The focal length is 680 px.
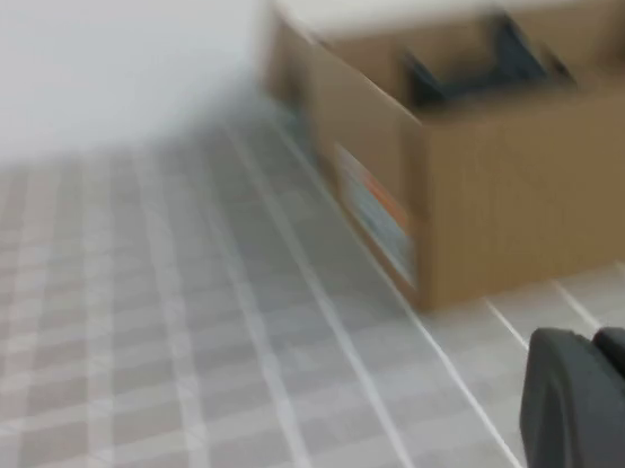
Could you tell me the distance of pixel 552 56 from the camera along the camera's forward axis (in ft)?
1.935

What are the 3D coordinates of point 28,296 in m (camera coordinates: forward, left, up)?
(0.488, 0.200, -0.044)

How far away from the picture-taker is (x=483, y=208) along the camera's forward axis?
389 mm

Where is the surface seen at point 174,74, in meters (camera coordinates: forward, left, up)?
(0.726, 0.145, 0.167)

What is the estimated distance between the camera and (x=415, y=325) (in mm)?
416

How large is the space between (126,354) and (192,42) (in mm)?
403

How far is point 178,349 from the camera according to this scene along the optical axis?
419 millimetres

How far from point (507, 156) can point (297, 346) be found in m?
0.164

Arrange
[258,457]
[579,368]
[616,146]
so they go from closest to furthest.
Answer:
[579,368] → [258,457] → [616,146]

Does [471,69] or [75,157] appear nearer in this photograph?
[471,69]

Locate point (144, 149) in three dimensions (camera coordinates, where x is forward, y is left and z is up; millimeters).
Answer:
(716, 174, 88)

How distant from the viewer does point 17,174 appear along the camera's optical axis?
69.0 centimetres

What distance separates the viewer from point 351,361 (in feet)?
1.292

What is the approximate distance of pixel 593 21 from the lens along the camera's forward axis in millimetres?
590

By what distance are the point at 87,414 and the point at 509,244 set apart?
0.259 metres

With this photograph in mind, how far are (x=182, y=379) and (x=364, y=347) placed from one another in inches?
4.23

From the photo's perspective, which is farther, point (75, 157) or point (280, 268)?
point (75, 157)

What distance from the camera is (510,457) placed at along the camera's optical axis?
325 millimetres

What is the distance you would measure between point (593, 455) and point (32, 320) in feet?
1.466

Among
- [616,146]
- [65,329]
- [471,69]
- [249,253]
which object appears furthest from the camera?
[471,69]

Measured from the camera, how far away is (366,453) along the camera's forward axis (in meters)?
0.335

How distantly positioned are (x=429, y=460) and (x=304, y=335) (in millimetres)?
119
